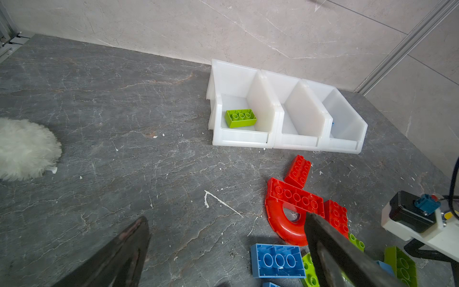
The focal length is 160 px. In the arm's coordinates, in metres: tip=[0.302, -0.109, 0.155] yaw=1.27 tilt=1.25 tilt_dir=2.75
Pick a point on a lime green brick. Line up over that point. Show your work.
Lime green brick: at (238, 118)
Where the gripper would land: (197, 267)
Offset right in the picture ≈ 0.052 m
Offset up in the picture ≈ 0.234 m
Picture right, in the arm's axes = (cos(yaw), sin(yaw)) = (cos(1.27), sin(1.27)) = (0.296, 0.955)
Picture up, in the arm's axes = (-sin(yaw), cos(yaw)) = (-0.955, 0.296)
Move = offset right × picture right + offset up × picture up = 0.052 × (0.296, 0.955) + 0.234 × (-0.955, 0.296) = (-0.208, 0.119) m
Target = tip + move = (0.302, -0.109) + (-0.208, 0.119) = (0.094, 0.010) m
Distance to move = √((-0.208)² + 0.119²) = 0.240 m
Lined up before moving (within 0.02 m)? 0.240 ≥ 0.02, so no
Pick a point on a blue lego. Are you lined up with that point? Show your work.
Blue lego: at (276, 260)
Where the gripper would land: (197, 267)
Offset right in the picture ≈ 0.101 m
Offset up in the picture ≈ 0.008 m
Picture right, in the arm's axes = (cos(yaw), sin(yaw)) = (cos(1.27), sin(1.27)) = (0.296, 0.955)
Picture up, in the arm's axes = (-sin(yaw), cos(yaw)) = (-0.955, 0.296)
Move = offset right × picture right + offset up × picture up = 0.101 × (0.296, 0.955) + 0.008 × (-0.955, 0.296) = (0.022, 0.099) m
Target = tip + move = (0.302, -0.109) + (0.022, 0.099) = (0.324, -0.010) m
Distance to move = √(0.022² + 0.099²) = 0.101 m
Lined up (within 0.02 m)? 0.101 ≥ 0.02, so no
